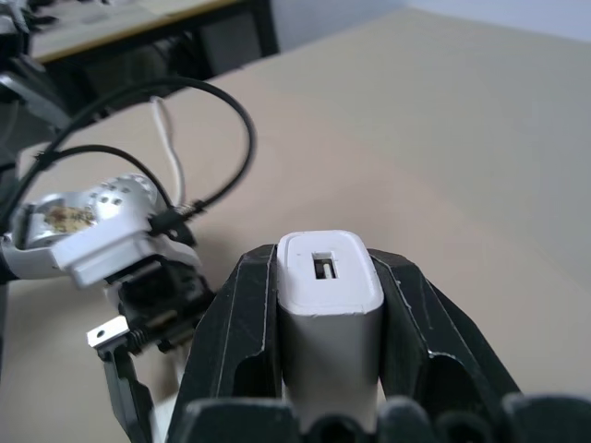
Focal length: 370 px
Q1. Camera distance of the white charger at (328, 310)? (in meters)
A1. about 0.069 m

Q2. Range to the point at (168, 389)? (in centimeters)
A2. about 24.6 cm

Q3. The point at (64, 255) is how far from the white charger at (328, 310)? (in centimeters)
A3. about 16.3 cm

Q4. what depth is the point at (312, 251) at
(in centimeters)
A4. about 8.6 cm

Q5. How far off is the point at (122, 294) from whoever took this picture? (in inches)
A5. about 8.6 in

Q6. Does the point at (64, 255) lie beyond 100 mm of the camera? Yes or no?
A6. yes

